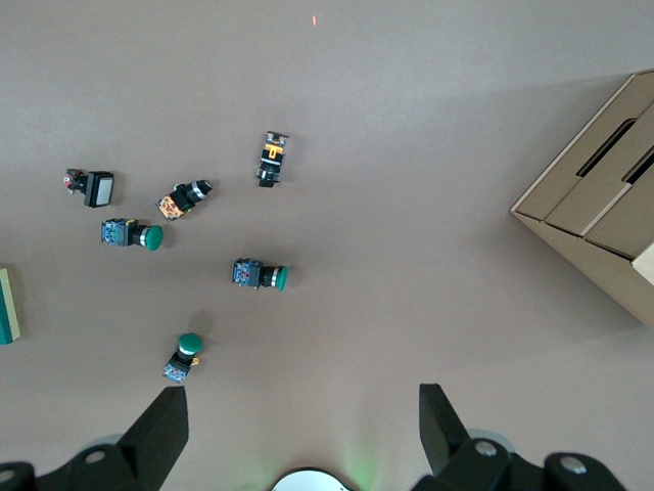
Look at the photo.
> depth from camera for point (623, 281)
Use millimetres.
438 mm
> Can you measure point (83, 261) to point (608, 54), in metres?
0.814 m
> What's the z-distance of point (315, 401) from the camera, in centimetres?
68.0 cm
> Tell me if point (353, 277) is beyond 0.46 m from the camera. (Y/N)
Y
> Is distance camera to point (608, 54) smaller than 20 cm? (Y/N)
N
